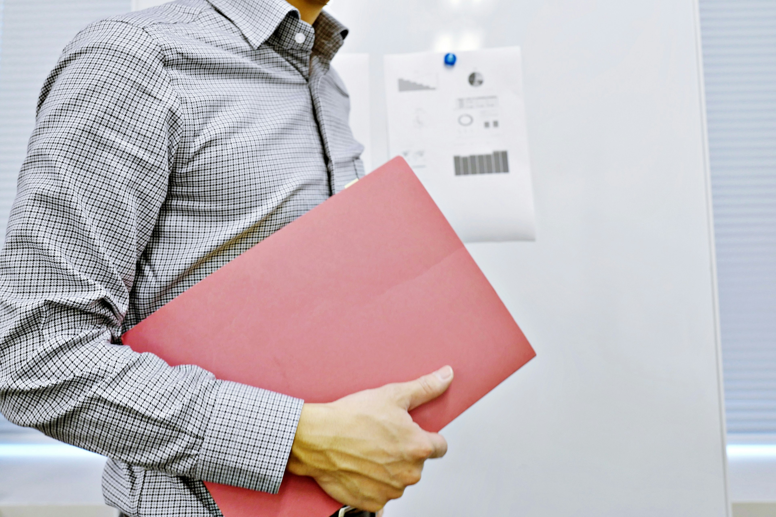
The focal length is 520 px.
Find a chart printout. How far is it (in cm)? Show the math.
Pixel: (465, 138)
Endpoints: (428, 53), (509, 239)
Apparent span = sqrt((509 - 428)**2 + (239 - 53)**2) = 203 px
True span ~ 31.3 cm
Depth = focal length * true span / apparent span = 520 * 31.3 / 203 = 80.2 cm
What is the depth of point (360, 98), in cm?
81.3
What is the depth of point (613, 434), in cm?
78.6
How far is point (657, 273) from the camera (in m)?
0.80
